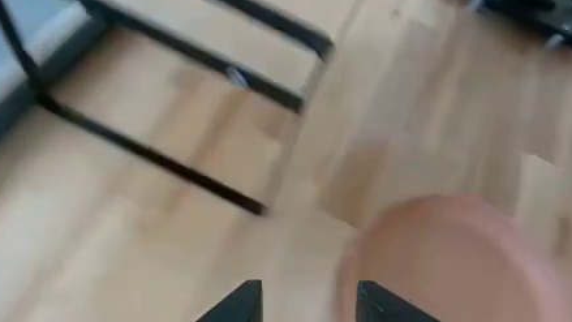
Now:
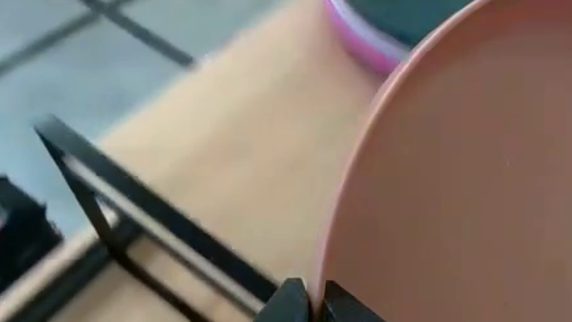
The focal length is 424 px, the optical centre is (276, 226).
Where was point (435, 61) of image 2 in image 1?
out of view
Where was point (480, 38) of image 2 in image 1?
out of view
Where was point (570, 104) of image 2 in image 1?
out of view
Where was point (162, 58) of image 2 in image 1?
out of view
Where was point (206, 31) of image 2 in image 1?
out of view
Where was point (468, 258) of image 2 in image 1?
out of view
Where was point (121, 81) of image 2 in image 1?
hidden
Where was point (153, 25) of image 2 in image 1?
out of view
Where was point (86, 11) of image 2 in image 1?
out of view
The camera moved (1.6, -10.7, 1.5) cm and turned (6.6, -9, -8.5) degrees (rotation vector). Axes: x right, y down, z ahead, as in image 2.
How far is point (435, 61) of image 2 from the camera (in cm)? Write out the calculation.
In image 1: out of view, so can't triangulate
Estimated depth ≈ 11.5 cm
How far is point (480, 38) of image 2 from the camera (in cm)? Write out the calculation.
In image 1: out of view, so can't triangulate
Estimated depth ≈ 11.7 cm
